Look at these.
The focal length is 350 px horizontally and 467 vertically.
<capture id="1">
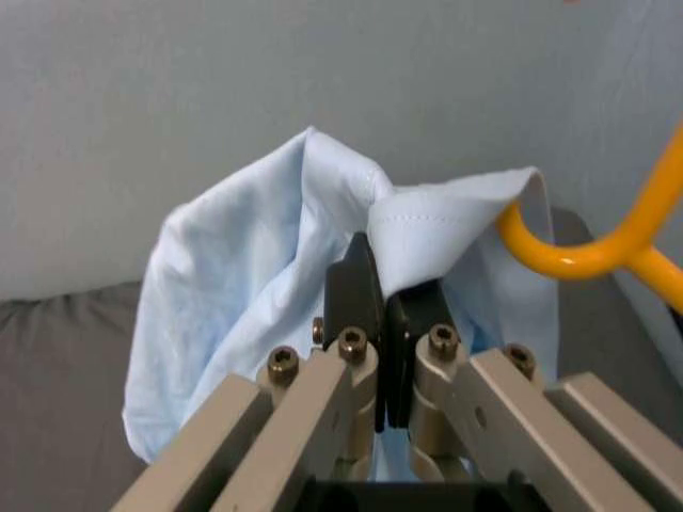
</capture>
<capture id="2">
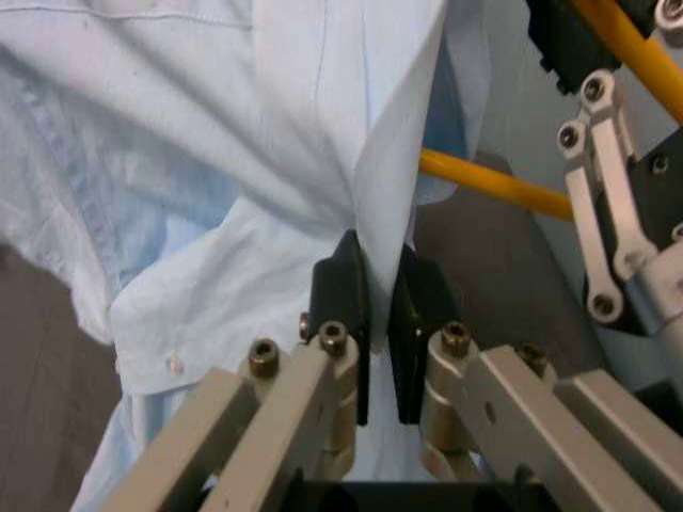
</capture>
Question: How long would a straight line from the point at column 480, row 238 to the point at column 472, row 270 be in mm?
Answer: approx 48 millimetres

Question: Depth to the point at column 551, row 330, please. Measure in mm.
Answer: The camera is 458 millimetres from the point at column 551, row 330.

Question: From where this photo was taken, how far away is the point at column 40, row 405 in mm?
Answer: It's 389 millimetres away.

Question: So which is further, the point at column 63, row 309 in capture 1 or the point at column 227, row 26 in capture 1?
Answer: The point at column 63, row 309 in capture 1 is further.

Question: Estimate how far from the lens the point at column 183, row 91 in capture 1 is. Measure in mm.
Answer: 461 millimetres from the camera.

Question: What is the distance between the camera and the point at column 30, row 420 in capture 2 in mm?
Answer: Depth: 377 millimetres.

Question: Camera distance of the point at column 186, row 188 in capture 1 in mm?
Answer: I'd estimate 555 millimetres.

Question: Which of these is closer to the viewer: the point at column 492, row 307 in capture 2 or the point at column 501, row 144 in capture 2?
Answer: Pretty sure it's the point at column 492, row 307 in capture 2.

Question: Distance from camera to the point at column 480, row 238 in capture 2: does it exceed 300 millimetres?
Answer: yes

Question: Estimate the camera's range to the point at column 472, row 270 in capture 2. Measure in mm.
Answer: 502 millimetres or so.

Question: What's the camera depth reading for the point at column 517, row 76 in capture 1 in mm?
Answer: 484 millimetres or so.

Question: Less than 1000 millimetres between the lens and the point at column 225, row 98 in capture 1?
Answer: yes

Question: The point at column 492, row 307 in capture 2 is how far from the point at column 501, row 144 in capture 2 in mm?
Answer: Around 258 millimetres.

